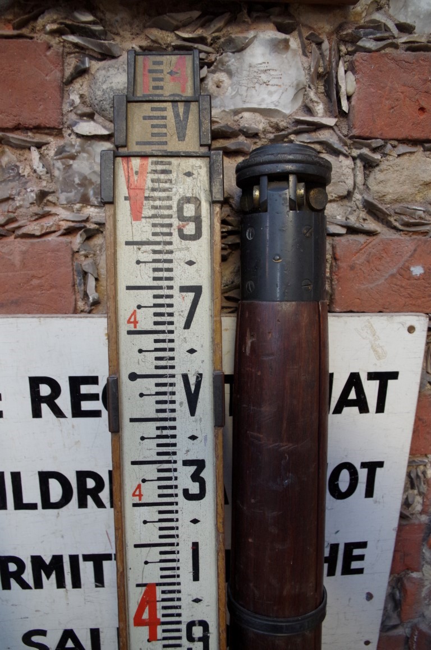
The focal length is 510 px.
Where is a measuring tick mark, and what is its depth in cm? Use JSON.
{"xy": [147, 376], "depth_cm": 35.0}
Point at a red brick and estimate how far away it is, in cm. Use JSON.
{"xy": [408, 547], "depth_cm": 45.5}
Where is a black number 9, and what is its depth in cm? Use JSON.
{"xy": [189, 219], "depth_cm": 34.9}
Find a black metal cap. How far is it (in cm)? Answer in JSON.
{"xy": [283, 165], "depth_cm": 33.2}
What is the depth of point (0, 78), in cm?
39.1
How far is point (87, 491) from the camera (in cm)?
41.5
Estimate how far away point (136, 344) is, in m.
0.349
